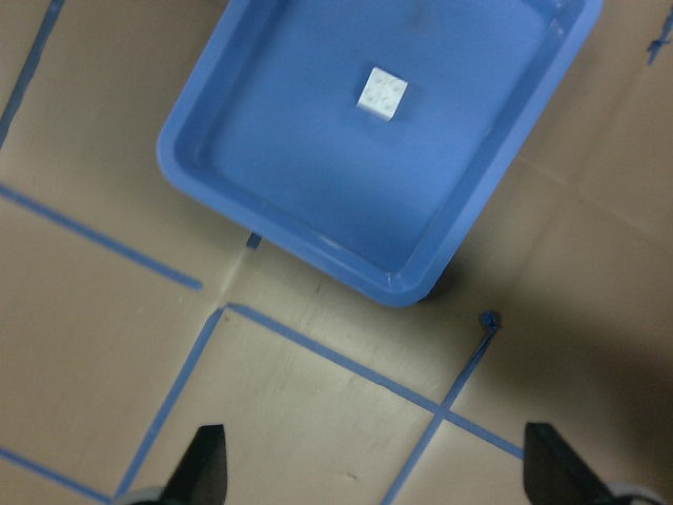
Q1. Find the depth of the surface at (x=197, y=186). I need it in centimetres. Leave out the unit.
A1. 40.9

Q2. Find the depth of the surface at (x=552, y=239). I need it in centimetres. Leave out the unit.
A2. 45.9

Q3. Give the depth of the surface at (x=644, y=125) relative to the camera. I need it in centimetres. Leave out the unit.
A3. 44.7

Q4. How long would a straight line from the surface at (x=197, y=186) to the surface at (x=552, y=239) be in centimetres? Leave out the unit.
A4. 32.7

